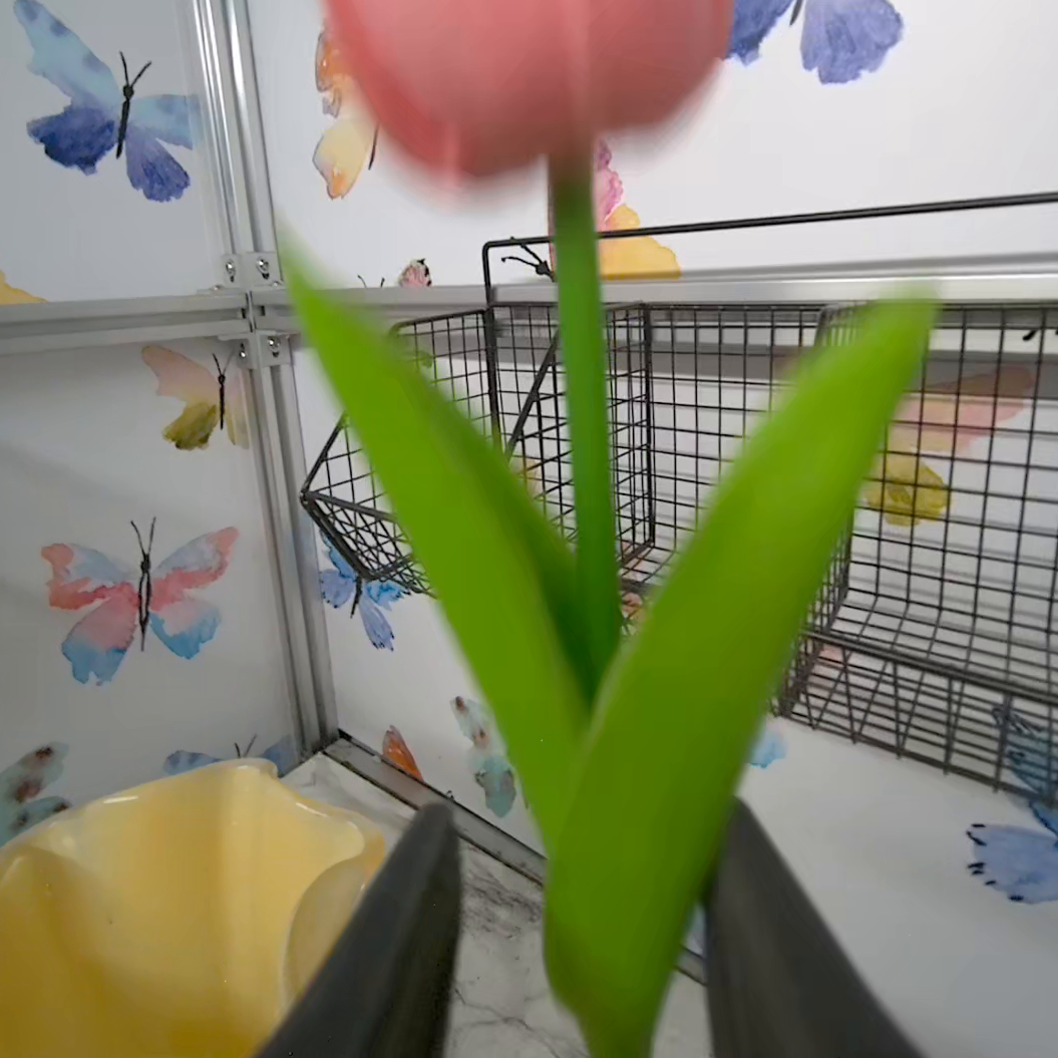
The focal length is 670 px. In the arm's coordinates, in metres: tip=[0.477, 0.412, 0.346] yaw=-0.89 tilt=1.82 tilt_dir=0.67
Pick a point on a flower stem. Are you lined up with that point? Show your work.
Flower stem: pixel (574, 209)
Spot straight below the gripper: (566, 846)
Offset right in the image ≈ 0.003 m
Offset up in the image ≈ -0.001 m
Image right, in the arm's axes = (cos(yaw), sin(yaw)) = (cos(-0.89), sin(-0.89)) = (0.629, -0.777)
Image up, in the arm's axes = (-sin(yaw), cos(yaw)) = (0.777, 0.629)
Move = offset right * image right + offset up * image up = 0.003 * (0.629, -0.777) + (-0.001) * (0.777, 0.629) = (0.001, -0.003) m
Target = tip + move = (0.477, 0.412) + (0.001, -0.003) = (0.478, 0.409) m
Distance to move = sqrt(0.001^2 + (-0.003)^2) = 0.003 m
Lined up (within 0.02 m)? 0.003 < 0.02, so yes
